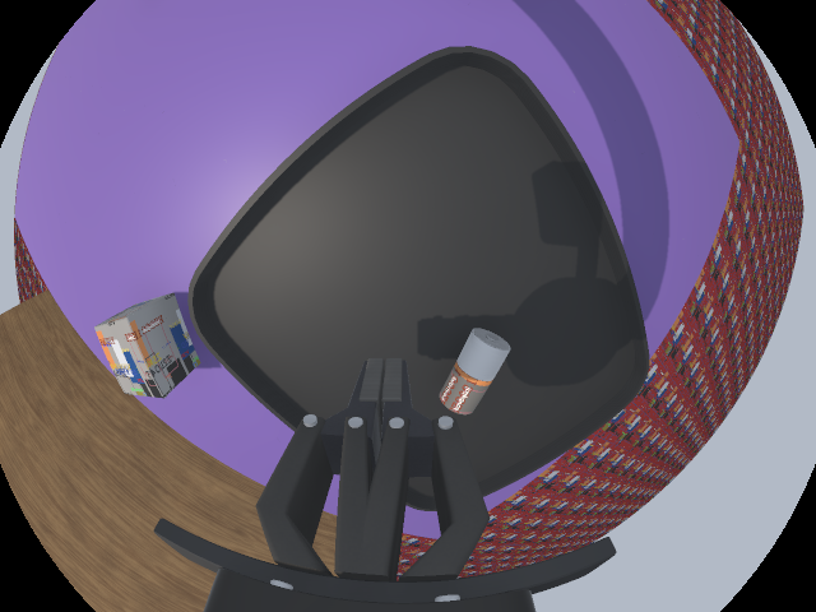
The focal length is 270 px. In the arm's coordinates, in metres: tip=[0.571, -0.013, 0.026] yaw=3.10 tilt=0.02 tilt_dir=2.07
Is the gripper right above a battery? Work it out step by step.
Battery: pixel (473, 371)
Going straight down, the gripper lands at: (390, 335)
Gap right in the picture ≈ 0.049 m
Gap up in the picture ≈ -0.012 m
Picture right, in the arm's axes = (cos(yaw), sin(yaw)) = (cos(3.10), sin(3.10)) = (-0.999, 0.042)
Picture up, in the arm's axes = (-sin(yaw), cos(yaw)) = (-0.042, -0.999)
Move = gap right * picture right + gap up * picture up = 0.049 * (-0.999, 0.042) + (-0.012) * (-0.042, -0.999) = (-0.048, 0.014) m
New position = tip + move = (0.571, -0.013) + (-0.048, 0.014) = (0.523, 0.001) m
Length of the move = sqrt((-0.048)^2 + 0.014^2) = 0.050 m
Lined up (within 0.02 m)? 0.050 >= 0.02, so no
